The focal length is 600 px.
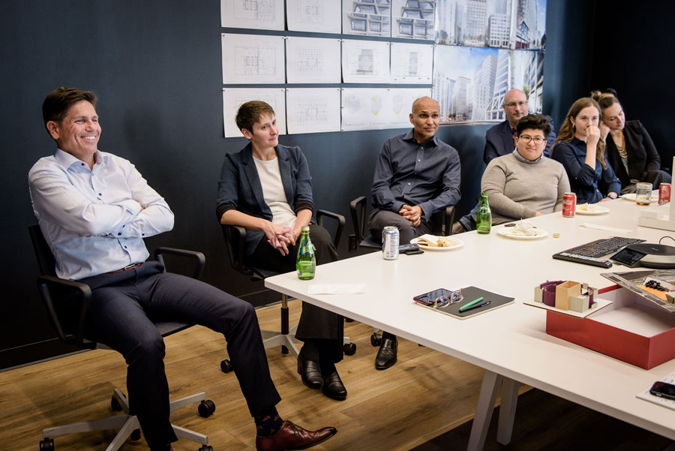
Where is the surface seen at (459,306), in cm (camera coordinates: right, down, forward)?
(37, 24, 180)

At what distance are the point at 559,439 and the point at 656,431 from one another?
137cm

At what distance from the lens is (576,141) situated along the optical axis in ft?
14.4

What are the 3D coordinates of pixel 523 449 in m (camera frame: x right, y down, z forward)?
(0.74, 0.89, 2.38)

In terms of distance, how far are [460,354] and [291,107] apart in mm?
2806

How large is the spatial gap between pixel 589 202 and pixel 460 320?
290 centimetres

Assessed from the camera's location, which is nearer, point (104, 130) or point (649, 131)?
point (104, 130)

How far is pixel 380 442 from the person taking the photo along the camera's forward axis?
2418mm

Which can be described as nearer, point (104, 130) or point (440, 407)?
point (440, 407)

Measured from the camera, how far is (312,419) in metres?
2.59

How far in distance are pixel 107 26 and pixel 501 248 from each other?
7.71 ft

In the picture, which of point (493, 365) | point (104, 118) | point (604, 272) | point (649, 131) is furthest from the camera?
point (649, 131)

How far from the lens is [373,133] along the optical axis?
4.48m

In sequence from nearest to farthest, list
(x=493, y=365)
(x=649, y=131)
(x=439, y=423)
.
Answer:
(x=493, y=365) → (x=439, y=423) → (x=649, y=131)

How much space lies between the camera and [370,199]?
456cm

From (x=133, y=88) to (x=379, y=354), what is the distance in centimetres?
199

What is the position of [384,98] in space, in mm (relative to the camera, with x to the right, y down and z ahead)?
(353, -954, 4516)

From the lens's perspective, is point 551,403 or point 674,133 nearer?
point 551,403

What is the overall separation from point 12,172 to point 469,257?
2.29 meters

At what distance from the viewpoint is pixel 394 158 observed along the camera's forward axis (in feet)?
13.1

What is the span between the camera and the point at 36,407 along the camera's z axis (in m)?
2.74

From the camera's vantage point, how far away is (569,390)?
4.26 ft

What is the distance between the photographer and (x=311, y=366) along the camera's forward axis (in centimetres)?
290
